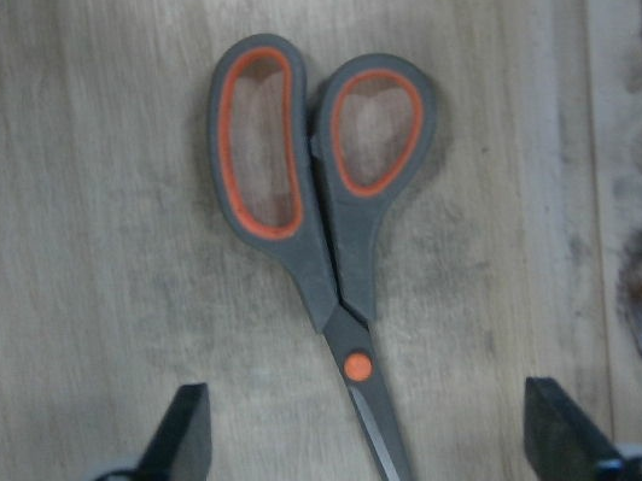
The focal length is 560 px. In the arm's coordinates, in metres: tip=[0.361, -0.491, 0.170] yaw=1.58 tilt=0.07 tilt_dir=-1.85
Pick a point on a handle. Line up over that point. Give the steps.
Handle: pixel (293, 240)
Spot straight below the gripper: (364, 344)
Error right in the picture ~ -0.024 m
Error up in the picture ~ 0.039 m
Picture right, in the arm's axes = (cos(yaw), sin(yaw)) = (cos(1.58), sin(1.58)) = (-0.009, 1.000)
Picture up, in the arm's axes = (-sin(yaw), cos(yaw)) = (-1.000, -0.009)
Move = error right * picture right + error up * picture up = -0.024 * (-0.009, 1.000) + 0.039 * (-1.000, -0.009) = (-0.039, -0.024) m
Target = tip + move = (0.361, -0.491) + (-0.039, -0.024) = (0.322, -0.515) m
Distance to move = sqrt((-0.039)**2 + (-0.024)**2) = 0.046 m
Lined up already (within 0.02 m)? 0.046 >= 0.02, so no
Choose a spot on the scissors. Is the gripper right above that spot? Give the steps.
Scissors: pixel (324, 240)
Spot straight below the gripper: (364, 344)
Error right in the picture ~ -0.014 m
Error up in the picture ~ 0.039 m
Picture right, in the arm's axes = (cos(yaw), sin(yaw)) = (cos(1.58), sin(1.58)) = (-0.009, 1.000)
Picture up, in the arm's axes = (-sin(yaw), cos(yaw)) = (-1.000, -0.009)
Move = error right * picture right + error up * picture up = -0.014 * (-0.009, 1.000) + 0.039 * (-1.000, -0.009) = (-0.039, -0.014) m
Target = tip + move = (0.361, -0.491) + (-0.039, -0.014) = (0.322, -0.505) m
Distance to move = sqrt((-0.039)**2 + (-0.014)**2) = 0.041 m
Lined up (within 0.02 m)? 0.041 >= 0.02, so no
